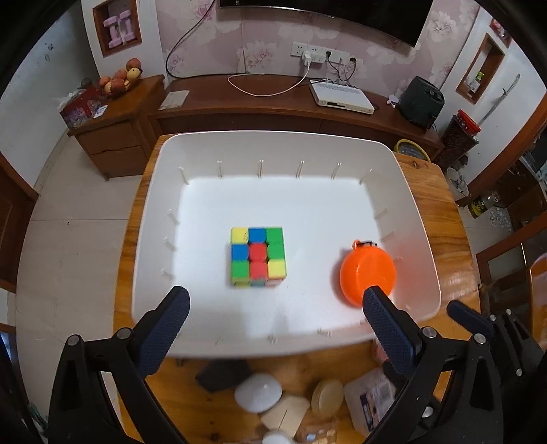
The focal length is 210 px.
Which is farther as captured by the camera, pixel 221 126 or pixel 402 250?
pixel 221 126

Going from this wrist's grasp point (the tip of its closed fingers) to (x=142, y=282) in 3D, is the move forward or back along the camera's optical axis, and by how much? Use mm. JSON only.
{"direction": "forward", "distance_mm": 27}

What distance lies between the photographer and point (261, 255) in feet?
0.667

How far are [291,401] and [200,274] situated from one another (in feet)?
0.601

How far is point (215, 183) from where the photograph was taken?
0.959 ft

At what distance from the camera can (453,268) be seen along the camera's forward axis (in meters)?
0.281

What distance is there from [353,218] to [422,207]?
17.2 cm

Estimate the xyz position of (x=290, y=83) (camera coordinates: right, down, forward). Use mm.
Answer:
(86, -803, 956)

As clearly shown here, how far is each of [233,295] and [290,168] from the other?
190 millimetres

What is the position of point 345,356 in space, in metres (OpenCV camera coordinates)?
(0.088, 0.159, 0.216)

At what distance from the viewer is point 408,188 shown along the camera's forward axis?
225 mm

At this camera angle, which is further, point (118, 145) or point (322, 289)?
point (118, 145)

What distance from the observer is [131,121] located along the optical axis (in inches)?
26.53

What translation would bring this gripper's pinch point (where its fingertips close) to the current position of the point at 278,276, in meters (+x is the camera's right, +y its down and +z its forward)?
(0.004, 0.011, 0.067)

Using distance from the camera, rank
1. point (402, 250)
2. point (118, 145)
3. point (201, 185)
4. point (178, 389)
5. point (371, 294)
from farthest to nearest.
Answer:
point (118, 145), point (201, 185), point (402, 250), point (178, 389), point (371, 294)

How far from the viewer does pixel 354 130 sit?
94.6 cm

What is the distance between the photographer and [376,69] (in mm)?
888

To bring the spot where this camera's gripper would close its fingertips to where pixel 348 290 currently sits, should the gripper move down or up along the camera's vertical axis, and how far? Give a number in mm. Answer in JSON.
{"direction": "down", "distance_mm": 35}

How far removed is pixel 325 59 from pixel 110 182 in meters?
1.480

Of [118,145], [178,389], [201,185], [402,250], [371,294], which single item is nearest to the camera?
[371,294]

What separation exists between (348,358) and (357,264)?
123 mm

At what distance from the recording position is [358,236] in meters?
0.283

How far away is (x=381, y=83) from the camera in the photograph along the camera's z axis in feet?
3.207

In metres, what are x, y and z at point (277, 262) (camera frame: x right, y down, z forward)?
(0.003, 0.033, 0.202)

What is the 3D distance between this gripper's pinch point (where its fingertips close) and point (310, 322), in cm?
13.1

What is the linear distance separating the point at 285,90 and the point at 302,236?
0.950m
